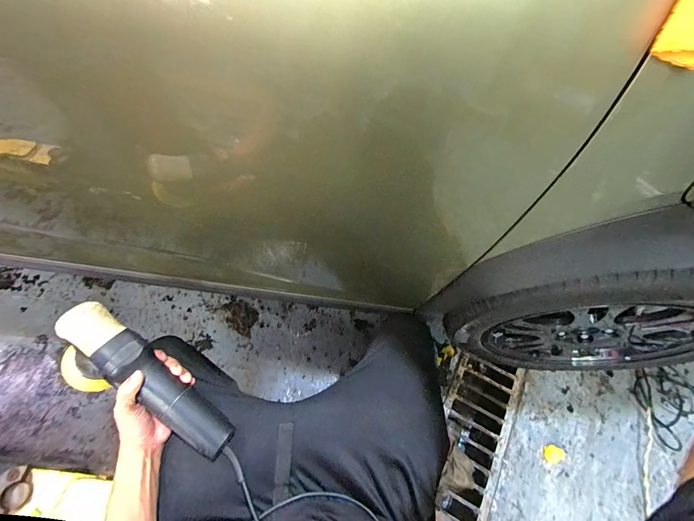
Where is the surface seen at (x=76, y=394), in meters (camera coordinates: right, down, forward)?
(-0.761, 0.377, 0.907)

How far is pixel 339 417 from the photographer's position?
57.3 cm

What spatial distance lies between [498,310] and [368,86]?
0.86m

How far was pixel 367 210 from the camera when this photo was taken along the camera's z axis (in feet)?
3.96

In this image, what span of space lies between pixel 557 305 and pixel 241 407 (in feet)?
2.05

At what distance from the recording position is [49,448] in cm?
83.3

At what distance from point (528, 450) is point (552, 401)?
0.18 meters

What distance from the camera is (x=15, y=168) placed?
3.427 ft

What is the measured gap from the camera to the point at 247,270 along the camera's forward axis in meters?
1.18

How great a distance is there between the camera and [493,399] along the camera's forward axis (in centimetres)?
103.9

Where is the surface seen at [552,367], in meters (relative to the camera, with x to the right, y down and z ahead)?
(0.632, 0.328, 0.996)

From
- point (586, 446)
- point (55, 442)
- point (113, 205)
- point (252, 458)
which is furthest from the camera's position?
point (113, 205)

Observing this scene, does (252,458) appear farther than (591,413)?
No

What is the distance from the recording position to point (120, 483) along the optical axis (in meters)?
0.43

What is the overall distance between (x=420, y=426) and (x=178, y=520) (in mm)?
392

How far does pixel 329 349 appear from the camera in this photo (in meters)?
1.04

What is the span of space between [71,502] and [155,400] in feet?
1.36

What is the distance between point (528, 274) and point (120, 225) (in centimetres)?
124.0

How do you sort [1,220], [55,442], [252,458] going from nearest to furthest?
[252,458] → [55,442] → [1,220]

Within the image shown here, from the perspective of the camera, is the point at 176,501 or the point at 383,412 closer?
the point at 176,501

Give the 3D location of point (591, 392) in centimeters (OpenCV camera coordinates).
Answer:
(77.0, 41.8, 102.4)

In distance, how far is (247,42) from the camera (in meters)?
1.49

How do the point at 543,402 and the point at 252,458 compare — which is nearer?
the point at 252,458
